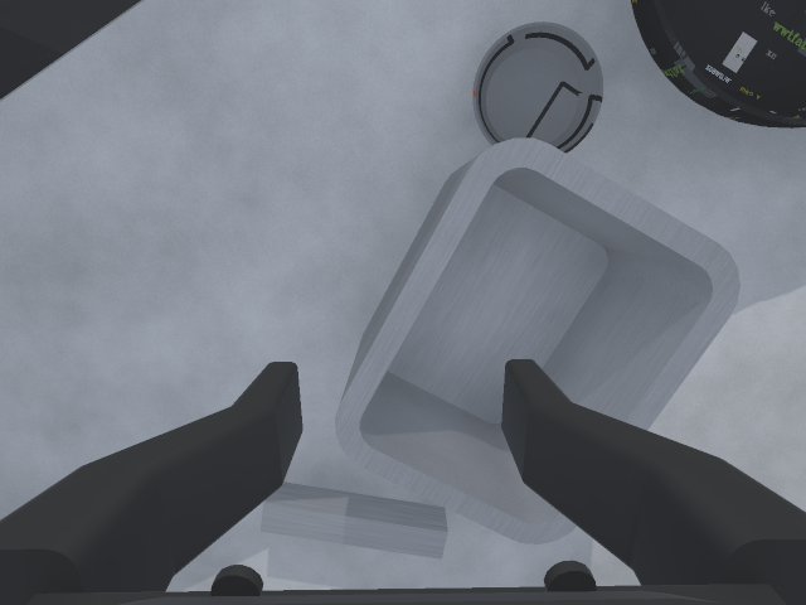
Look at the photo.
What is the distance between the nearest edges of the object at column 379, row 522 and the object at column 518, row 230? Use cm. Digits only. 5
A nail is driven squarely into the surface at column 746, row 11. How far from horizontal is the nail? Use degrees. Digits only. 90
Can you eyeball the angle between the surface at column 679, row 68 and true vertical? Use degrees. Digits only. 2
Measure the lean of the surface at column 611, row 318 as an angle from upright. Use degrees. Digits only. 0
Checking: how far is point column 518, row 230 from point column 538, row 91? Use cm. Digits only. 6
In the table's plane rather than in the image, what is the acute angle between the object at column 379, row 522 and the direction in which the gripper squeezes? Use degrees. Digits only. 10
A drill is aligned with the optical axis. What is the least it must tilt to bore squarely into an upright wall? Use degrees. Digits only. 77
